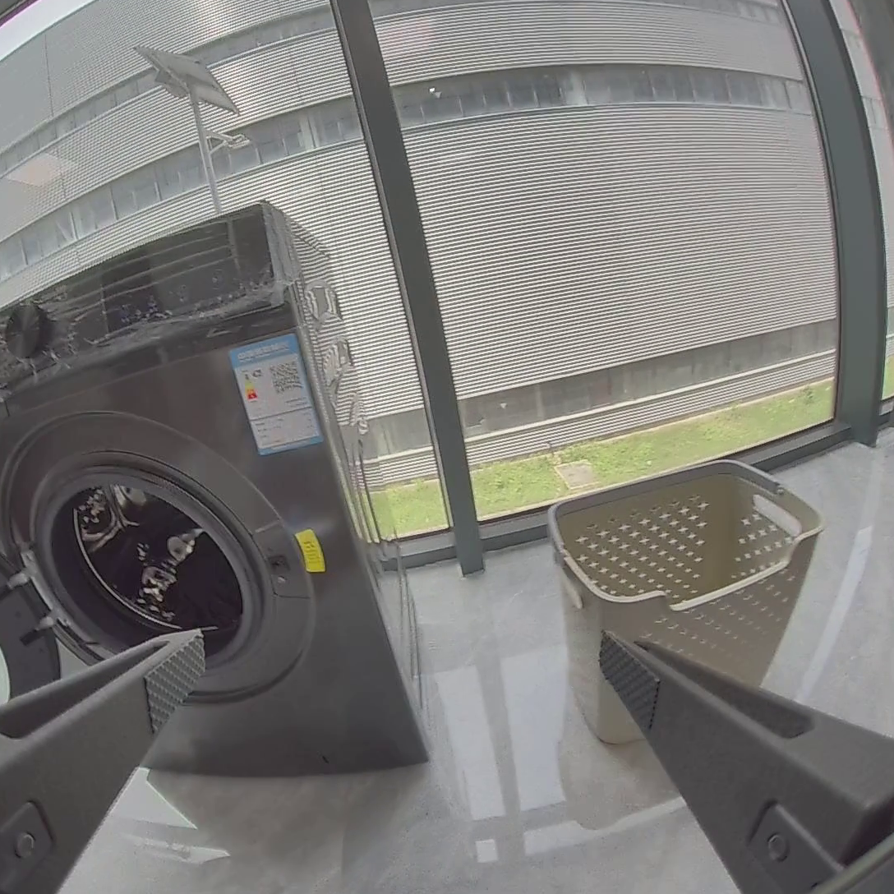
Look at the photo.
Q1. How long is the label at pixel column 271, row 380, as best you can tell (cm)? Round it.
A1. Approx. 11 centimeters.

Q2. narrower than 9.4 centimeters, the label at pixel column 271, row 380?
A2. Yes.

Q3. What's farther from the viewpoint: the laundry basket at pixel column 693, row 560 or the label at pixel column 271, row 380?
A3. The laundry basket.

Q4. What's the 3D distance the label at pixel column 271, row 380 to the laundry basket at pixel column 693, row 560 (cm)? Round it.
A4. Approx. 79 centimeters.

